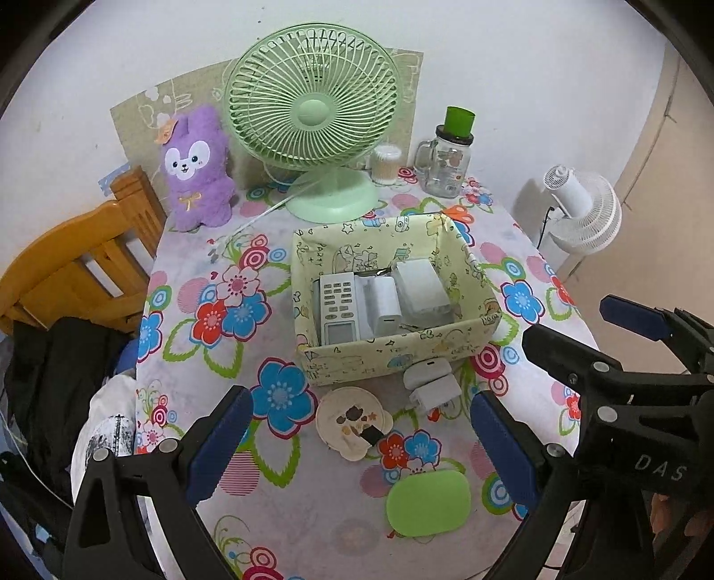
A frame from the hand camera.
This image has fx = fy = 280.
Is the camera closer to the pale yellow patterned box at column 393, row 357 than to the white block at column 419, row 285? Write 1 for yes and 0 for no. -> 1
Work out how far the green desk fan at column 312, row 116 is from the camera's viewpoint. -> It's 24.5 cm away.
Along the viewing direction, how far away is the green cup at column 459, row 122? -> 36.6 cm, roughly.
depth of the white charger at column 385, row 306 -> 29.9 cm from the camera.
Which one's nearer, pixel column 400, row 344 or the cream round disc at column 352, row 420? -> Should be pixel column 400, row 344.
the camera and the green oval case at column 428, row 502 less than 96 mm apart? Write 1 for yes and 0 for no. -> 0
